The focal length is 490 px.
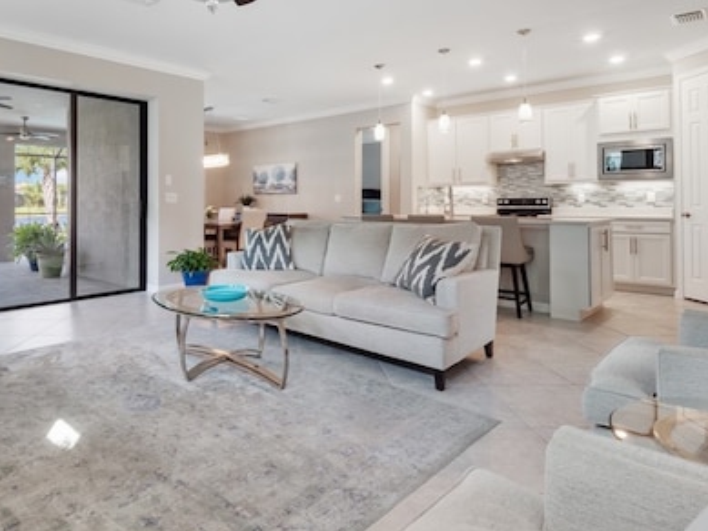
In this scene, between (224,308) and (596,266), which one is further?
(596,266)

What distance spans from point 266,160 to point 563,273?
625 cm

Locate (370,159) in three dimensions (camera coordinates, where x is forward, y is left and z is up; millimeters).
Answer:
(8322, -228, 1867)

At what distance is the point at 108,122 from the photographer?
504 centimetres

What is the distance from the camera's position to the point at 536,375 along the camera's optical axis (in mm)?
3346

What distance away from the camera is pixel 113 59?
4653mm

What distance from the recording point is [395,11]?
4.03 metres

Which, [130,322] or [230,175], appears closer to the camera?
[130,322]

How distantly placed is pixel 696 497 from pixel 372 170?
24.9 ft

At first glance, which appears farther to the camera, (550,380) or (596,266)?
(596,266)

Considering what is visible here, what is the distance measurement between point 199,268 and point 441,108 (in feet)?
16.3

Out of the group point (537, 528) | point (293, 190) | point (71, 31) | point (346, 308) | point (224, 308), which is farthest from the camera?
point (293, 190)

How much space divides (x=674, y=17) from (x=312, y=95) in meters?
4.37

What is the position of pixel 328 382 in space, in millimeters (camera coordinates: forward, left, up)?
(2996, 180, -673)

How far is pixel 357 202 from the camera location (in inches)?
328

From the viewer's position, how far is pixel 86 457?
6.50ft

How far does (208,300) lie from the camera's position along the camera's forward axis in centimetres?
286

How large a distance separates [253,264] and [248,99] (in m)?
4.06

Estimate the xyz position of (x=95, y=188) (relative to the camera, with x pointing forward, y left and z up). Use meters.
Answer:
(5.02, 2.93, 0.87)

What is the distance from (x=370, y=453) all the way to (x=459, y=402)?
0.79 metres

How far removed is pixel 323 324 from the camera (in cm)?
343

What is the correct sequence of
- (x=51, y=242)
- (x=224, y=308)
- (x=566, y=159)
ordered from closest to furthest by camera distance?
(x=224, y=308) → (x=51, y=242) → (x=566, y=159)

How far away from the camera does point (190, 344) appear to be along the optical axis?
3478 mm
